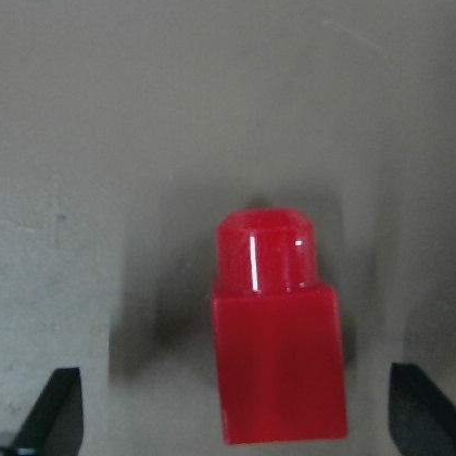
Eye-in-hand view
gripper lateral delta to the red block seen at (276, 320): 8mm right
EE-frame vertical error the red block seen at (276, 320): 31mm up
the red block seen at (276, 320) camera range: 124mm
